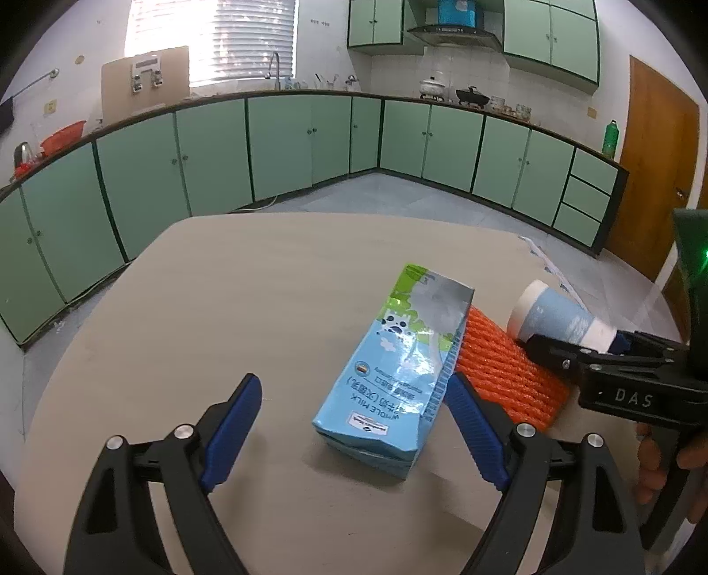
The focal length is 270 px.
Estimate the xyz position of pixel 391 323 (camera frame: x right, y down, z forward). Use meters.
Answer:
(0.021, 0.013, 0.153)

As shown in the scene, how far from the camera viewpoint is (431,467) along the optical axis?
0.12m

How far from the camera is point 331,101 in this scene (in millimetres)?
1522

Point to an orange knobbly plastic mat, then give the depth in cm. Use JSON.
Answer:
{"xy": [500, 372], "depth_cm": 14.0}

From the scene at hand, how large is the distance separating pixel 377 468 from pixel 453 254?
223 mm

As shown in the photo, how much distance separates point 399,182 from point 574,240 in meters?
1.52

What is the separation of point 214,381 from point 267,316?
0.210ft

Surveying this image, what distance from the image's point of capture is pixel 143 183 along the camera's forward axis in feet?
3.04

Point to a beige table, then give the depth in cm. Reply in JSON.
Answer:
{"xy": [186, 310], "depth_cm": 19.6}

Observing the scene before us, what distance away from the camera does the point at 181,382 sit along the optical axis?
0.15 m

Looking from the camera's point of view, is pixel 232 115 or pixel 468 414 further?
pixel 232 115

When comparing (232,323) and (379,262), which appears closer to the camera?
(232,323)

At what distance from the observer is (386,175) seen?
2.26m

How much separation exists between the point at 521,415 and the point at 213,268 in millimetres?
276

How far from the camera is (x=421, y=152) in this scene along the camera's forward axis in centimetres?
197.8

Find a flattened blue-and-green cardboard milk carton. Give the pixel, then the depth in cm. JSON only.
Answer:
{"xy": [394, 367], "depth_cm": 13.1}

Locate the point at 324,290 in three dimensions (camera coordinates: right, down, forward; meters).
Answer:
(-0.025, -0.009, 0.220)

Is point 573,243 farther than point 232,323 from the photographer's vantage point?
Yes

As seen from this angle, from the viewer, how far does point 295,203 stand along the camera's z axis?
65.18 inches

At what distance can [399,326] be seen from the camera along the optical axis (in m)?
0.15
